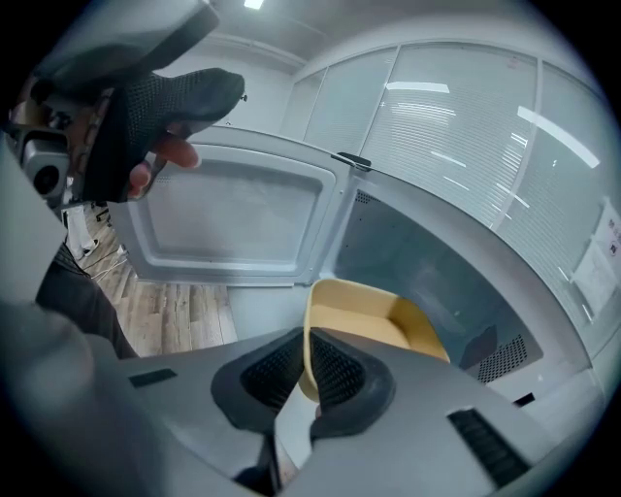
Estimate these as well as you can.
### What's the depth of point column 212, row 221 in this frame, in centimeters? Roughly is fine. Answer in a sentence.
Measured from the camera, point column 212, row 221 is 18 cm away.

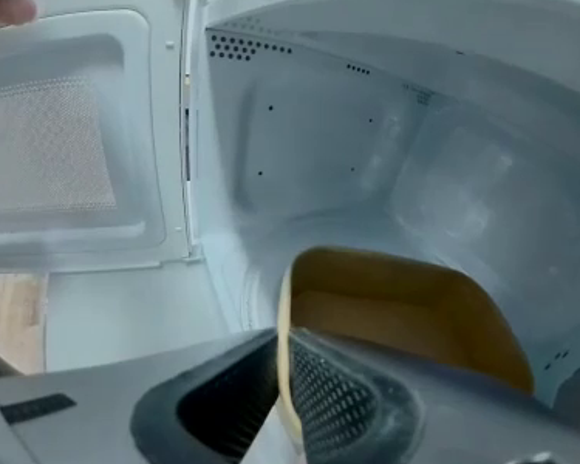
### What's the depth of point column 166, row 122 in this frame, in centimeters? Roughly is fine. Answer in a sentence.
Measured from the camera, point column 166, row 122 is 14 cm away.

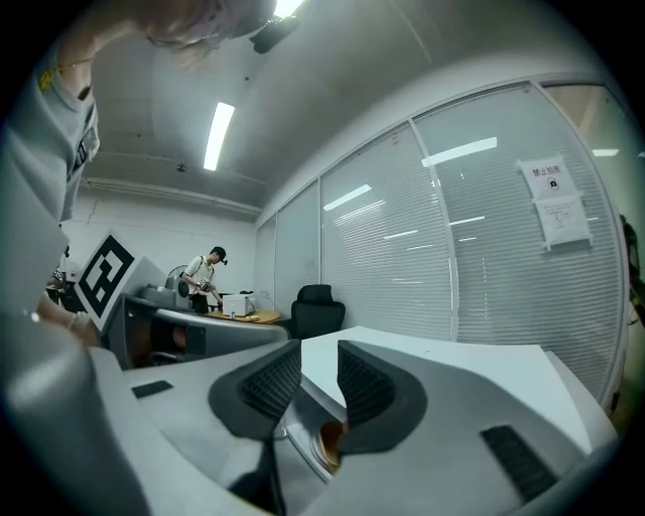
### What's the depth of point column 205, row 175 in this frame, in centimeters? Roughly is fine. Answer in a sentence.
Measured from the camera, point column 205, row 175 is 221 cm away.

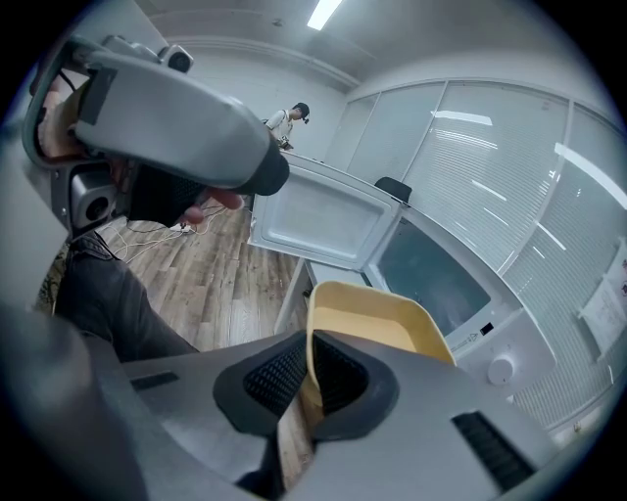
### What's the depth of point column 253, row 331 in this frame, in centimeters? Roughly is fine. Answer in a sentence.
Measured from the camera, point column 253, row 331 is 85 cm away.

